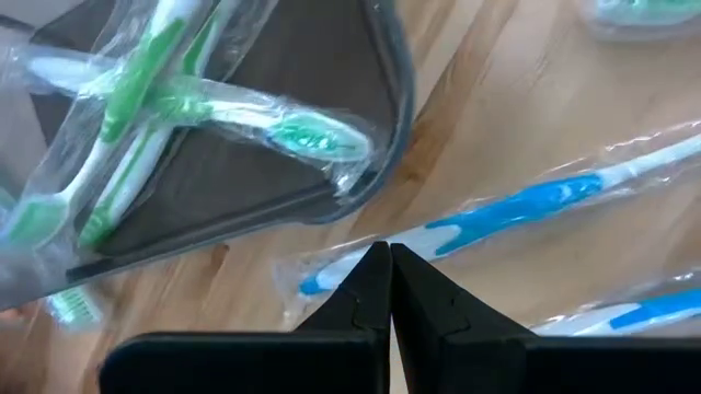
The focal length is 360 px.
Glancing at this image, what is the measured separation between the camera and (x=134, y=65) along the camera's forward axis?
0.136 metres

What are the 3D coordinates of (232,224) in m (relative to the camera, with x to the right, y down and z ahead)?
(-0.055, 0.011, 0.163)

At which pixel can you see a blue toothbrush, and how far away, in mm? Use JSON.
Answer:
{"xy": [515, 213], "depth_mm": 130}

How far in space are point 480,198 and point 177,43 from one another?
0.132m

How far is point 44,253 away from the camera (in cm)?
15.8

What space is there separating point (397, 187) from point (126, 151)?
0.114m

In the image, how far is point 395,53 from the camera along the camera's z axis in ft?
0.456

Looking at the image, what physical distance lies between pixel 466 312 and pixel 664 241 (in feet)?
0.345

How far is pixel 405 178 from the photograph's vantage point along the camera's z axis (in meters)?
0.143

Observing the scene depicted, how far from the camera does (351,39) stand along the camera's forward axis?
142mm

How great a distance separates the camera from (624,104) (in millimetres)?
121

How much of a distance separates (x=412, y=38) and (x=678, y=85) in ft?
0.298

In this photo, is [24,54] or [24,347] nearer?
[24,54]

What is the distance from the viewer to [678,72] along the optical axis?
4.57 inches

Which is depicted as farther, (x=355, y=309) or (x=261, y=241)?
(x=261, y=241)

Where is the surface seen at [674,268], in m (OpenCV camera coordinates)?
(0.111, 0.024, 0.122)

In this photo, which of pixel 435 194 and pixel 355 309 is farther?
pixel 435 194

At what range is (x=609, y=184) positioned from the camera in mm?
123
